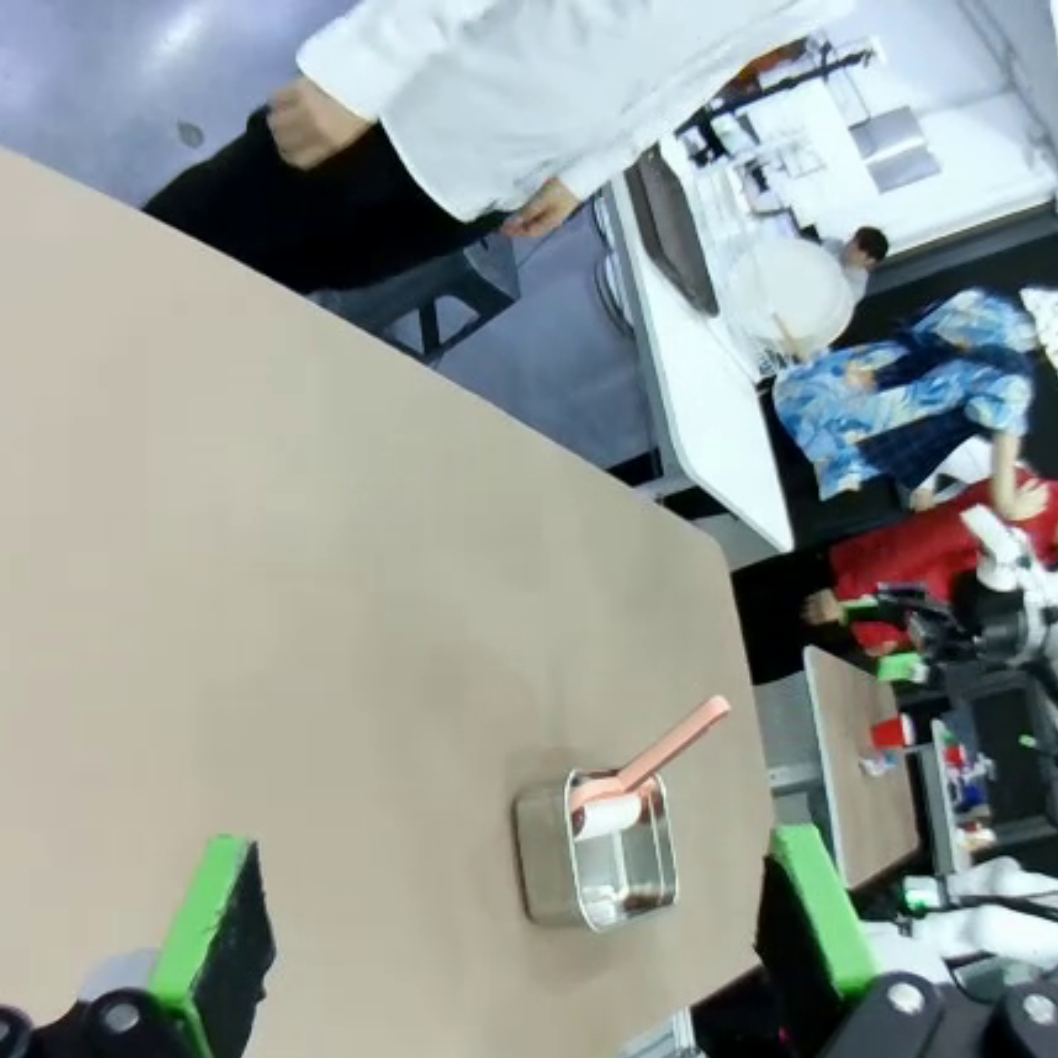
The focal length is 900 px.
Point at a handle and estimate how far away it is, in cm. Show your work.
Location: (713, 709)
Opposite edges: (623, 783), (724, 701)
Apparent size = √((724 − 623)² + (783 − 701)²) = 130 px
Actual size ≈ 10.4 cm
Depth = focal length × actual size ÷ apparent size = 900 × 10.4 ÷ 130 = 72.0 cm
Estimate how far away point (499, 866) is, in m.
0.647
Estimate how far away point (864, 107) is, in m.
3.887
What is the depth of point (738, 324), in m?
1.959
